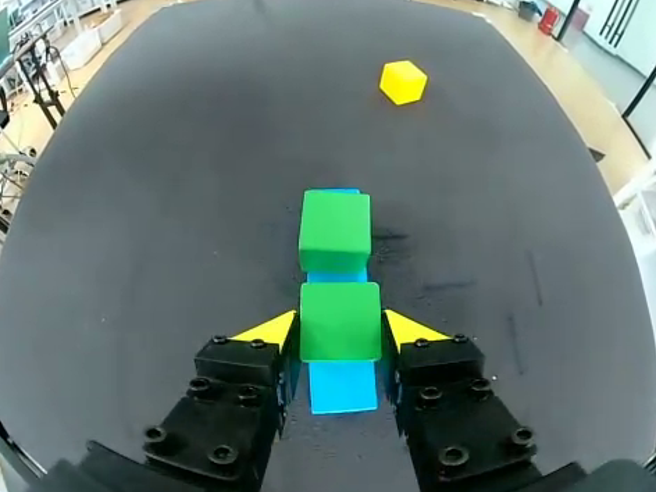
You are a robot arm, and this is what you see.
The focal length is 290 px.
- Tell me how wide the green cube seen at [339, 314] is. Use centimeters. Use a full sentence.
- A gripper closing on the green cube seen at [339, 314] needs an opening of about 3 centimetres.
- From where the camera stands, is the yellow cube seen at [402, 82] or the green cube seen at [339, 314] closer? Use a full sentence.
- Checking the yellow cube seen at [402, 82] against the green cube seen at [339, 314], the one with less depth is the green cube.
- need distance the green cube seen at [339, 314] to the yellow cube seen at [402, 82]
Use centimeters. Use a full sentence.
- The 3D distance between the green cube seen at [339, 314] and the yellow cube seen at [402, 82] comes to 22 centimetres.
